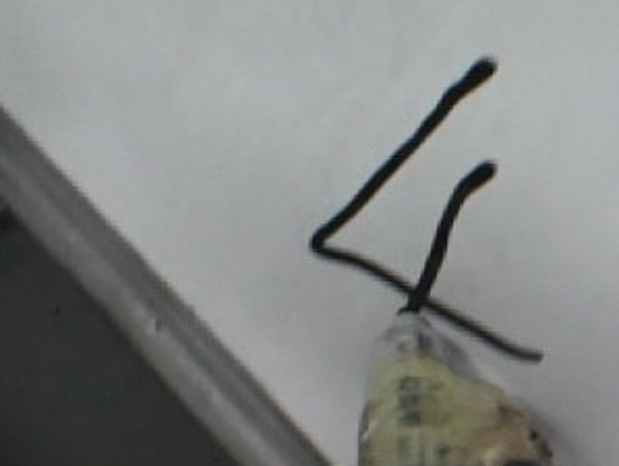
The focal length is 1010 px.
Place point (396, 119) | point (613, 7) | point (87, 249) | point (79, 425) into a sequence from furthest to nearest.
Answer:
1. point (79, 425)
2. point (87, 249)
3. point (396, 119)
4. point (613, 7)

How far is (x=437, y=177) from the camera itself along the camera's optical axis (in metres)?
0.195

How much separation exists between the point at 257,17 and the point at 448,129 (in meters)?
0.053

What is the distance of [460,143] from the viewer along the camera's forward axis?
191 mm

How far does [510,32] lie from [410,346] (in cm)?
6.3

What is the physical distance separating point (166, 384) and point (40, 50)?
9.1cm

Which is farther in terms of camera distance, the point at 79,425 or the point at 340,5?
the point at 79,425

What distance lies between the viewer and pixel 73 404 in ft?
4.158

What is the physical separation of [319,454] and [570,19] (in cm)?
10.6

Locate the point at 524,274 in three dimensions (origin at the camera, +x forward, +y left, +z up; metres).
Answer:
(0.185, -0.040, -0.008)

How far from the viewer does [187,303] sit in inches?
9.58

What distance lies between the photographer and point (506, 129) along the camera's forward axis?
0.607ft

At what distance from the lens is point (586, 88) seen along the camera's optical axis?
0.174 meters

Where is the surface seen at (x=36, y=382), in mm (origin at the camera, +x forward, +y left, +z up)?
(1289, 332, -184)

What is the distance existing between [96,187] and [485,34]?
0.115 m

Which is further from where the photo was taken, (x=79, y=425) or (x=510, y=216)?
(x=79, y=425)

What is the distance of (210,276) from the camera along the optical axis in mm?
238

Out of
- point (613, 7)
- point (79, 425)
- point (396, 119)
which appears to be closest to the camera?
point (613, 7)

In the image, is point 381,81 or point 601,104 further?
point 381,81

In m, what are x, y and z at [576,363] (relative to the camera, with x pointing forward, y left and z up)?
(0.180, -0.049, -0.024)

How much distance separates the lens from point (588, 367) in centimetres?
17.8

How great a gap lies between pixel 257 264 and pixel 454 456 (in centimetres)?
11.2

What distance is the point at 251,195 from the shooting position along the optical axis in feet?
0.744
